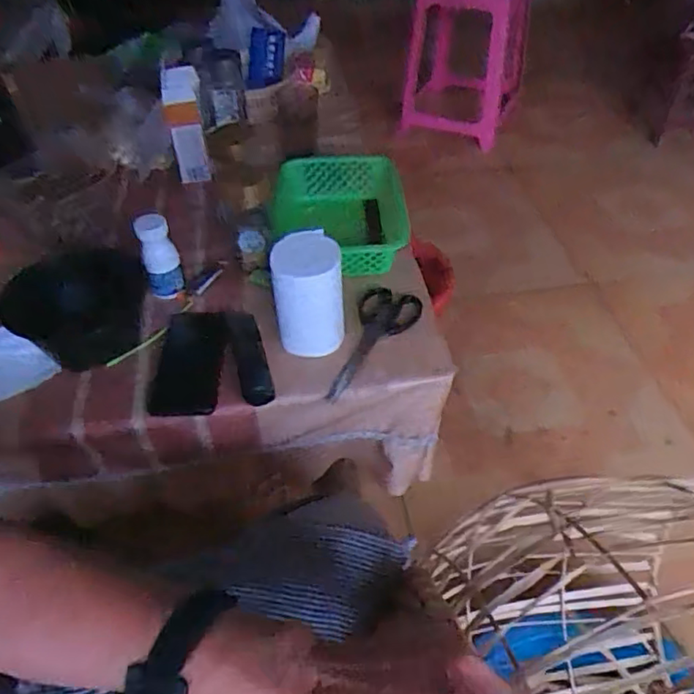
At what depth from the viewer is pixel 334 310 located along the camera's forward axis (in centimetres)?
67.0

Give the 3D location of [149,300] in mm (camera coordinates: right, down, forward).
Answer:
(-263, -62, 781)

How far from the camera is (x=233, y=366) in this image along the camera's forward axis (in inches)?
26.41

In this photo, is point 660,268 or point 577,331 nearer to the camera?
point 577,331

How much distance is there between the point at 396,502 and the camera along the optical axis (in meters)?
0.87

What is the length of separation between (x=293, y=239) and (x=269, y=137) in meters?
0.48

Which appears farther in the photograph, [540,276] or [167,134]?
[540,276]

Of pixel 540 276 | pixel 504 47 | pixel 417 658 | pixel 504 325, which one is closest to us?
pixel 417 658

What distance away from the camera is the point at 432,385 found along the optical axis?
68.9 centimetres

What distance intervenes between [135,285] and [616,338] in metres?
0.99

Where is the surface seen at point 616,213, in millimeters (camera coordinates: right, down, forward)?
(784, -389, 1708)

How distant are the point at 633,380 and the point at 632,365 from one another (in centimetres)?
3.6

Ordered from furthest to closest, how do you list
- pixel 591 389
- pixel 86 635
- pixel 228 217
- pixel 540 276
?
pixel 540 276 → pixel 591 389 → pixel 228 217 → pixel 86 635

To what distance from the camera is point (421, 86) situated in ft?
6.99

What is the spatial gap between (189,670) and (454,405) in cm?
86.9

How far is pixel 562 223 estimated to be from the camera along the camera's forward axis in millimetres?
1618

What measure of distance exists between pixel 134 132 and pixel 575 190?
1.25 m

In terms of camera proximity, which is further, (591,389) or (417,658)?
(591,389)

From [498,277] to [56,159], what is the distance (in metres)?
1.09

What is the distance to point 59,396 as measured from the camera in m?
0.69

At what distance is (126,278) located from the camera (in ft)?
2.53

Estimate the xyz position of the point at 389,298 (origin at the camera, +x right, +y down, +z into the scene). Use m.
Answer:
(0.056, -0.065, 0.782)

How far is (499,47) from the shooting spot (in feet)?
6.11
